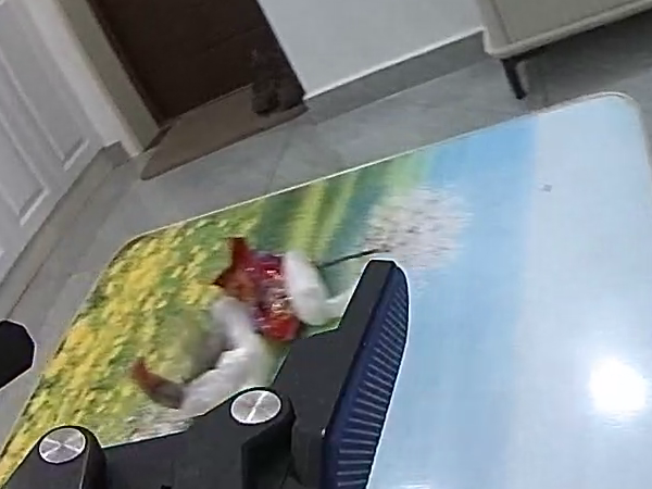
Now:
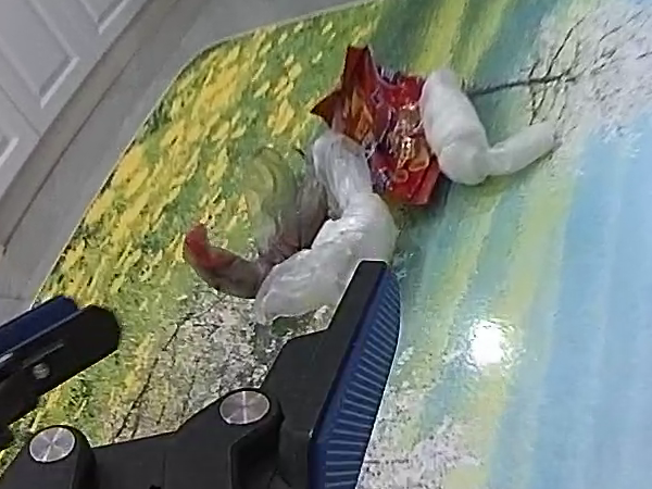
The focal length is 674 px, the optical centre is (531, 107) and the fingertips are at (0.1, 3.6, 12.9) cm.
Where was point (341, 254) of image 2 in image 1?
[235, 372]
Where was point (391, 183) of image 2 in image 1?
[267, 327]
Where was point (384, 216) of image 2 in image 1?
[262, 348]
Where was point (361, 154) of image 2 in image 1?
[247, 310]
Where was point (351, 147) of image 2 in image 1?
[238, 305]
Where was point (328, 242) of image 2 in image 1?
[227, 364]
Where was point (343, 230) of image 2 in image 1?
[236, 356]
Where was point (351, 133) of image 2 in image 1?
[239, 296]
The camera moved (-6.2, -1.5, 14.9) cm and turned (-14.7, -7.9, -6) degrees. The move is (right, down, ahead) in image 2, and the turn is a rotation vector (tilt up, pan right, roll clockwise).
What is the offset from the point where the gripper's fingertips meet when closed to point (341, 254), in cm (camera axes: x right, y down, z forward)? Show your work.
In image 1: (235, 372)
Lens distortion: too large to triangulate
Depth ≈ 27.2 cm
Right of the camera ≈ -8.0 cm
Down from the camera ≈ 6.2 cm
Offset = (right, down, depth) - fingertips = (-8.0, 6.2, 27.2) - (0.1, 3.6, 12.9) = (-8.1, 2.6, 14.3) cm
Would closing now pinch that exact spot? no
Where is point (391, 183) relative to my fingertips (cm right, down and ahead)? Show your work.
In image 1: (267, 327)
Lens distortion: too large to triangulate
Depth ≈ 30.8 cm
Right of the camera = (x - centre x) × depth / focal length = (391 - 531) × 30.8 / 674 = -6.4 cm
Down from the camera = (y - centre y) × depth / focal length = (183 - 107) × 30.8 / 674 = 3.5 cm
Offset = (right, down, depth) - fingertips = (-6.4, 3.5, 30.8) - (0.1, 3.6, 12.9) = (-6.5, -0.1, 17.9) cm
Would closing now pinch that exact spot? no
